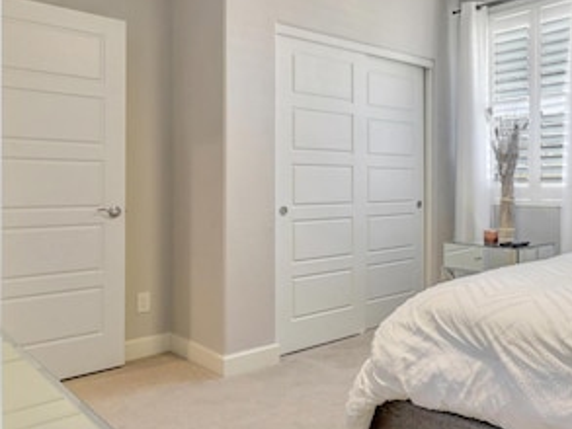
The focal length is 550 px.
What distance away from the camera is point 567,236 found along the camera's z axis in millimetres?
3206

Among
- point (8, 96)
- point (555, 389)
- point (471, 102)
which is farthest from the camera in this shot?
point (471, 102)

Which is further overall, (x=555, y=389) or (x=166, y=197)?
(x=166, y=197)

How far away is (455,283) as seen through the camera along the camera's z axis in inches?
73.3

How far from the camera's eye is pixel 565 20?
334 cm

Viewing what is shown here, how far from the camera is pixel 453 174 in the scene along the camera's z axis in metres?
4.19

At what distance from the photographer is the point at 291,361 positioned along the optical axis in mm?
3396

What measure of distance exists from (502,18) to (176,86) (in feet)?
7.61

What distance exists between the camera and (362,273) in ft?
12.6

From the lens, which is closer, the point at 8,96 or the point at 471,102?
the point at 8,96

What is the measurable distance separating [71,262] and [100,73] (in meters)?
1.07

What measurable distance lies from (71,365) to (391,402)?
2.09 m

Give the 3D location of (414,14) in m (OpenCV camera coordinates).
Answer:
(0.96, -1.49, 3.90)

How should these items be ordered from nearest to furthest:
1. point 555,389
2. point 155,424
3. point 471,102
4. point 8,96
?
point 555,389
point 155,424
point 8,96
point 471,102

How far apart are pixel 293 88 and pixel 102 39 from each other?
42.9 inches

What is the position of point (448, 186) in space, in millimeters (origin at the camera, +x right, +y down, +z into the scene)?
(1300, -226, 4193)

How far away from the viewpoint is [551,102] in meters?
3.43

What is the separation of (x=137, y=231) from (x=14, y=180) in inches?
27.2

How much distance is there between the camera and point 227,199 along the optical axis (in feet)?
10.4

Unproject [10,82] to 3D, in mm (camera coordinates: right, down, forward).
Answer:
(-1353, -685, 3164)

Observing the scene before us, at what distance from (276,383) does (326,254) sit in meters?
0.93

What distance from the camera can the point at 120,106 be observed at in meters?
3.44
